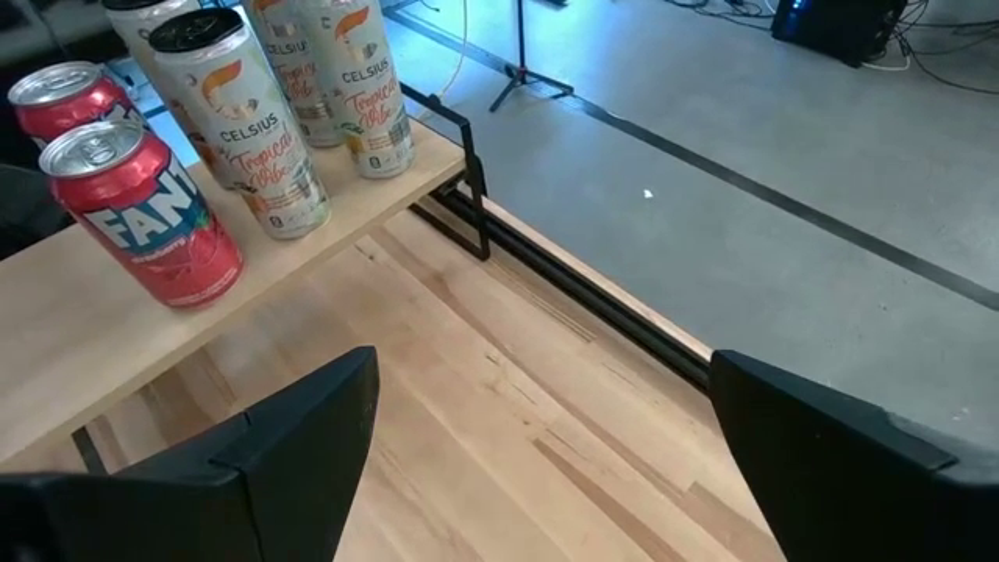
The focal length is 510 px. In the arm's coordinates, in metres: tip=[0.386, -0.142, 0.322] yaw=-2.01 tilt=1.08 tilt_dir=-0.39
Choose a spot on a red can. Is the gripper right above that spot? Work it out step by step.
Red can: at (64, 96)
Going straight down, the gripper lands: below the picture
Error right in the picture ≈ -0.308 m
Error up in the picture ≈ 0.246 m
Picture right, in the arm's axes = (cos(yaw), sin(yaw)) = (cos(-2.01), sin(-2.01)) = (-0.425, -0.905)
Picture up, in the arm's axes = (-sin(yaw), cos(yaw)) = (0.905, -0.425)
Move = error right × picture right + error up × picture up = -0.308 × (-0.425, -0.905) + 0.246 × (0.905, -0.425) = (0.354, 0.174) m
New position = tip + move = (0.386, -0.142) + (0.354, 0.174) = (0.740, 0.032) m
Length of the move = √(0.354² + 0.174²) = 0.394 m
Lined up (within 0.02 m)? 0.394 ≥ 0.02, so no
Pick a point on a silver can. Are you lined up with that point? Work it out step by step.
Silver can: at (300, 67)
Going straight down, the gripper lands: below the picture
Error right in the picture ≈ -0.193 m
Error up in the picture ≈ 0.346 m
Picture right, in the arm's axes = (cos(yaw), sin(yaw)) = (cos(-2.01), sin(-2.01)) = (-0.425, -0.905)
Picture up, in the arm's axes = (-sin(yaw), cos(yaw)) = (0.905, -0.425)
Move = error right × picture right + error up × picture up = -0.193 × (-0.425, -0.905) + 0.346 × (0.905, -0.425) = (0.395, 0.028) m
New position = tip + move = (0.386, -0.142) + (0.395, 0.028) = (0.781, -0.114) m
Length of the move = √(0.395² + 0.028²) = 0.396 m
Lined up (within 0.02 m)? 0.396 ≥ 0.02, so no
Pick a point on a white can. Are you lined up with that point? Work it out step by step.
White can: at (345, 25)
Going straight down, the gripper lands: below the picture
Error right in the picture ≈ -0.127 m
Error up in the picture ≈ 0.293 m
Picture right, in the arm's axes = (cos(yaw), sin(yaw)) = (cos(-2.01), sin(-2.01)) = (-0.425, -0.905)
Picture up, in the arm's axes = (-sin(yaw), cos(yaw)) = (0.905, -0.425)
Move = error right × picture right + error up × picture up = -0.127 × (-0.425, -0.905) + 0.293 × (0.905, -0.425) = (0.319, -0.010) m
New position = tip + move = (0.386, -0.142) + (0.319, -0.010) = (0.705, -0.152) m
Length of the move = √(0.319² + (-0.010)²) = 0.319 m
Lined up (within 0.02 m)? 0.319 ≥ 0.02, so no
